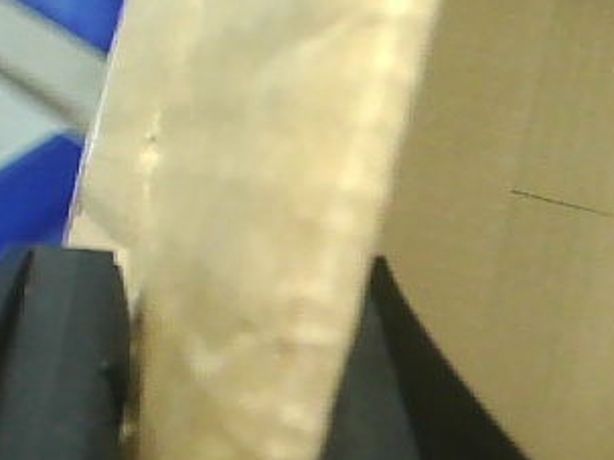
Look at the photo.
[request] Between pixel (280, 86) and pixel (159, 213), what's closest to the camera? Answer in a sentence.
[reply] Of pixel (280, 86) and pixel (159, 213), the shallower in depth is pixel (280, 86).
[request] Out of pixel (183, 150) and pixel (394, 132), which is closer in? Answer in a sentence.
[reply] In this photo, of pixel (183, 150) and pixel (394, 132), the one closer to the camera is pixel (394, 132).
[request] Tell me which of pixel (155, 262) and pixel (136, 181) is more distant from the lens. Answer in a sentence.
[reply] In terms of distance to the camera, between pixel (155, 262) and pixel (136, 181) the larger belongs to pixel (136, 181).
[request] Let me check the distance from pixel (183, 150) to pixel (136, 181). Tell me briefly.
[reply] The Euclidean distance from pixel (183, 150) to pixel (136, 181) measures 2.2 centimetres.
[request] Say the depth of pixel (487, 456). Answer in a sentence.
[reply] Relative to the camera, pixel (487, 456) sits at a depth of 8.5 centimetres.
